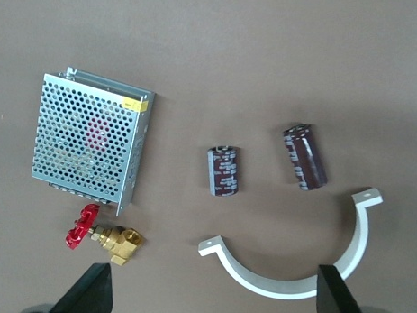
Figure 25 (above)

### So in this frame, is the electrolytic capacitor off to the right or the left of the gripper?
Right

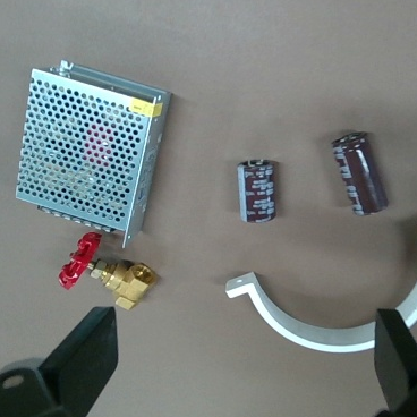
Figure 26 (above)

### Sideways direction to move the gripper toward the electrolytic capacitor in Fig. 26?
Right

